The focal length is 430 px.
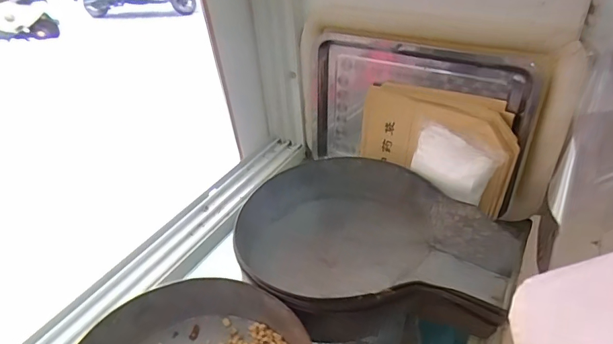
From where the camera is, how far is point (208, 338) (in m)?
0.540

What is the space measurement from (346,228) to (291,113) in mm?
270

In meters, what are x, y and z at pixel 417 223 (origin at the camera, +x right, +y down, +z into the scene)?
(0.159, 0.074, 0.615)

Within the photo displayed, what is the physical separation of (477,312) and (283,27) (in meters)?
0.519

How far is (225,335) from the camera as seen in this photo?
1.769 feet

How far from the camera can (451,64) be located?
1.974 feet

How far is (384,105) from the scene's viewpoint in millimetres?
681

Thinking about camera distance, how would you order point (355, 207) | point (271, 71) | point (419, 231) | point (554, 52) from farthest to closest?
point (271, 71) > point (355, 207) > point (419, 231) > point (554, 52)

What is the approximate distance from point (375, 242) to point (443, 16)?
0.340m

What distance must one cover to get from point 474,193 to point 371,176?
15.6cm

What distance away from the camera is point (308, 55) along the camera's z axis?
2.381 ft

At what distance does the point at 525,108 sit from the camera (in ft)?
1.928

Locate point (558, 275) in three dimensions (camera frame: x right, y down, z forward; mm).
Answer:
(189, 77, 321)

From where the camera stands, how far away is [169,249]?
2.116 ft

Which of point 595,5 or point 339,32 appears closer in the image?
point 595,5

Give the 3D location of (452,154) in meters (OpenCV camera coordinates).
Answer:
(0.194, -0.023, 0.571)

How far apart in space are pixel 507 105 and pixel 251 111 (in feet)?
1.454

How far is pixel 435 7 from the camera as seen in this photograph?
569 mm

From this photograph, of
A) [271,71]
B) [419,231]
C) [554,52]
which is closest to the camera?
[554,52]

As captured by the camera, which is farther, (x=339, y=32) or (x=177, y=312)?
(x=339, y=32)

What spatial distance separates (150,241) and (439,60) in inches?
20.28

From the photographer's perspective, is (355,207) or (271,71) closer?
(355,207)

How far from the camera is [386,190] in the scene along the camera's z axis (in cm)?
65.9
